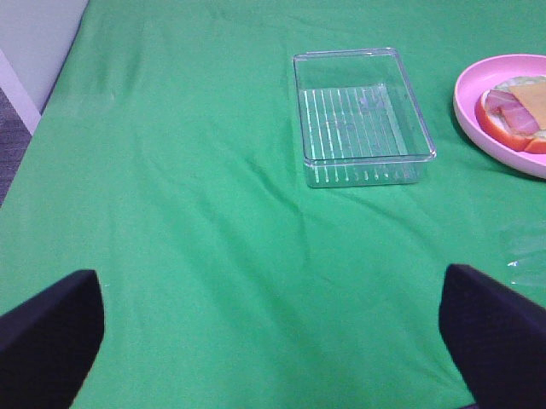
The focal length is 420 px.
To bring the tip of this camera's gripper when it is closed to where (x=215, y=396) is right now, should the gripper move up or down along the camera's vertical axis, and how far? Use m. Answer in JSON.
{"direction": "down", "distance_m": 0.131}

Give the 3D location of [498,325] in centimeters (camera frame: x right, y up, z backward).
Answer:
(5.1, -3.1, -9.5)

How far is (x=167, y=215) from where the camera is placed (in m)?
0.438

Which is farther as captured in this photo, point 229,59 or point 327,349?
point 229,59

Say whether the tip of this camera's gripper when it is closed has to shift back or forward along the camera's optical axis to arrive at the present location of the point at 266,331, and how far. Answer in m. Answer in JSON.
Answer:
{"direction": "forward", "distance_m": 0.237}

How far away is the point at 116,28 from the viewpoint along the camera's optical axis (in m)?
0.678

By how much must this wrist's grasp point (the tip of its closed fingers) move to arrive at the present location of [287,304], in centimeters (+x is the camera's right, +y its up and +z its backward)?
(1.5, -7.3, -25.1)

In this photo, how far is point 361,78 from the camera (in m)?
0.567

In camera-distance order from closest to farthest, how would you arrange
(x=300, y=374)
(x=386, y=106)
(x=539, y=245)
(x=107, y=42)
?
1. (x=300, y=374)
2. (x=539, y=245)
3. (x=386, y=106)
4. (x=107, y=42)

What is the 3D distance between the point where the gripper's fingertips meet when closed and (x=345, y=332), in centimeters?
25.9

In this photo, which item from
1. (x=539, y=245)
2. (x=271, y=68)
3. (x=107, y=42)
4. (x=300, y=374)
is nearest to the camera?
(x=300, y=374)

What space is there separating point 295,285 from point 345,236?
0.073m

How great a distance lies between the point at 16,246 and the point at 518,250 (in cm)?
48.5

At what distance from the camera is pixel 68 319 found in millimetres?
101

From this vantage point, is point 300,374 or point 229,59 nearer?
point 300,374

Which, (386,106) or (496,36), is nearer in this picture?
(386,106)

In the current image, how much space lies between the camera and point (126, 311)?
37.3 centimetres

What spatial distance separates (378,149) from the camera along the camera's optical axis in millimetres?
493

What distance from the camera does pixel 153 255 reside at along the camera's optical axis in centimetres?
40.8

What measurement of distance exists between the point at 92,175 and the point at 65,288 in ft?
1.336

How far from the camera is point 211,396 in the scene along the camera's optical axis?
0.327m

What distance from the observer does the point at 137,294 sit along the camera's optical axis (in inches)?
15.07

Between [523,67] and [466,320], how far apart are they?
1.836 feet

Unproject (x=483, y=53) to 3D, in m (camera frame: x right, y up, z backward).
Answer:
(0.303, 0.190, -0.608)

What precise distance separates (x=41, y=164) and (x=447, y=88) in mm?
514

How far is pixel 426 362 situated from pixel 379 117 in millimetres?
296

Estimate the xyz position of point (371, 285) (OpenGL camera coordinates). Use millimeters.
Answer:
(90, -91, -382)
